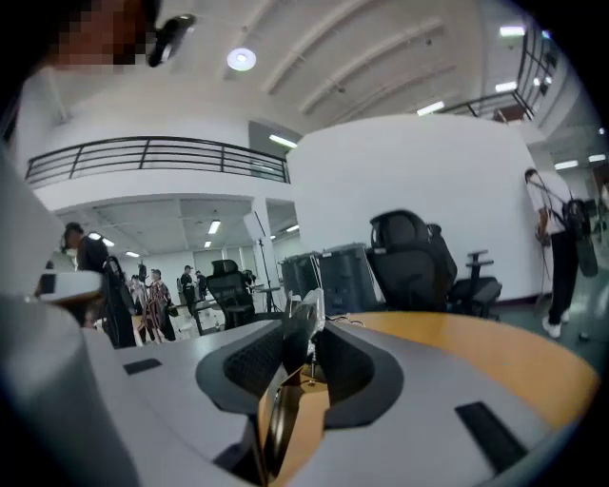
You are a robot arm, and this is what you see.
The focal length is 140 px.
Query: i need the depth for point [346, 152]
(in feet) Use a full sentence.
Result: In camera coordinates, point [346, 152] has a depth of 7.6 feet.
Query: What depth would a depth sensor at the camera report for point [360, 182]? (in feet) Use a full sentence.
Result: The distance from the camera to point [360, 182] is 7.3 feet.
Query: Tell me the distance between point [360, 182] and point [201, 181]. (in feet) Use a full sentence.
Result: Taking depth into account, point [360, 182] and point [201, 181] are 9.3 feet apart.
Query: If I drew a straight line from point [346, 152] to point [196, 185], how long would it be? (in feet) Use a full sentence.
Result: The direct distance between point [346, 152] and point [196, 185] works out to 9.2 feet.
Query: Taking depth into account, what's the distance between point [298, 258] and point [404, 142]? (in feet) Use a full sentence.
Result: The straight-line distance between point [298, 258] and point [404, 142] is 8.1 feet.
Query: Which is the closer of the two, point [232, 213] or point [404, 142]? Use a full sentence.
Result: When point [232, 213] and point [404, 142] are compared by distance to the camera, the closer is point [404, 142].
